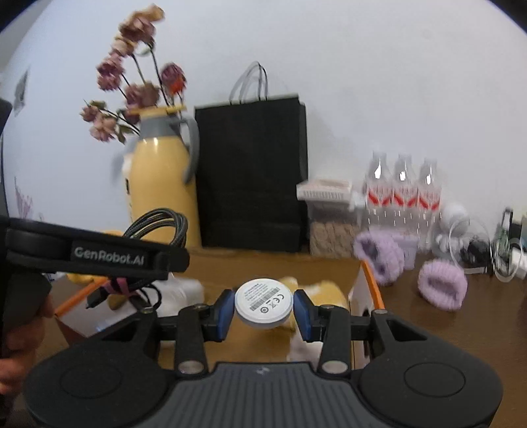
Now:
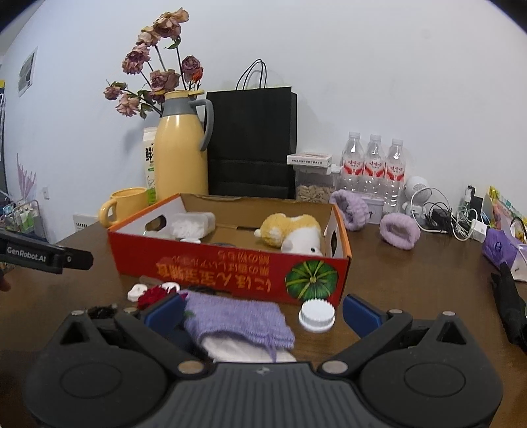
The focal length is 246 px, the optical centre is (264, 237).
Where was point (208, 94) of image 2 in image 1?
[196, 110]
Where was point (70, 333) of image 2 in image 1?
on the gripper
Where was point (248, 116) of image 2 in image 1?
[246, 135]
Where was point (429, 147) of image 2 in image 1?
[464, 166]
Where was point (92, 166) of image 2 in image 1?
[82, 193]
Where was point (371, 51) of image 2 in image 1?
[392, 49]
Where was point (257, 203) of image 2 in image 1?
[257, 260]
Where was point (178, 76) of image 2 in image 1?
[157, 89]
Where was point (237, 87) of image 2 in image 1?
[231, 100]
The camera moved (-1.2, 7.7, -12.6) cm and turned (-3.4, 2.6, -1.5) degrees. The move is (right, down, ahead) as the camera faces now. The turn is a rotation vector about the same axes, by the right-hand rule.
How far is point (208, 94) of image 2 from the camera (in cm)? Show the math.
In image 1: (196, 110)
Lens distortion: too large to triangulate
Estimated depth: about 59.5 cm
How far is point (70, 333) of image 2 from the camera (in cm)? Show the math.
In image 1: it moves with the camera, so can't triangulate
Estimated depth: about 6.2 cm
